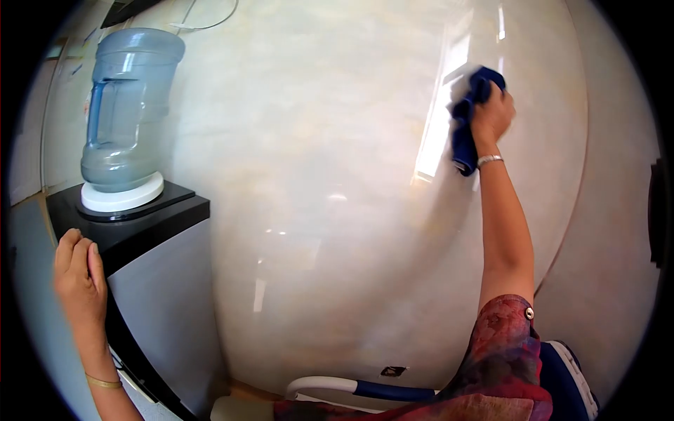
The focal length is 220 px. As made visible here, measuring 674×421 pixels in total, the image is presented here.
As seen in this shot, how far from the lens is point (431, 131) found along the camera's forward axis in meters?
0.34

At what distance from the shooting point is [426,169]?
365 mm

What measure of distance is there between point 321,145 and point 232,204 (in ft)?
0.73

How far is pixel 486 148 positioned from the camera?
0.28 meters

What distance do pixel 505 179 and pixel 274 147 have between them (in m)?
0.39

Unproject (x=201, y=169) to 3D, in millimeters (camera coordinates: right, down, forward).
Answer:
(-295, -93, 398)

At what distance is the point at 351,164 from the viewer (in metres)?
0.37

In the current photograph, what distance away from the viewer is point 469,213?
39.0 centimetres

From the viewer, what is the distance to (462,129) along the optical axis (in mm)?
312

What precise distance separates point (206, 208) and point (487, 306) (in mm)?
477

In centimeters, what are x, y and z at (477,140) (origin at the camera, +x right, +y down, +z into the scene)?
(23.6, -12.0, 29.2)

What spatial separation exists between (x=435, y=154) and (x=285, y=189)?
0.939ft

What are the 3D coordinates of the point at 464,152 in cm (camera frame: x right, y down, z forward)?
(22.0, -10.4, 31.7)

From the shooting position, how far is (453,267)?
42.7 cm

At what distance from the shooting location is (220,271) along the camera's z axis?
0.47 metres

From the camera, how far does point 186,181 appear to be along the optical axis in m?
0.40
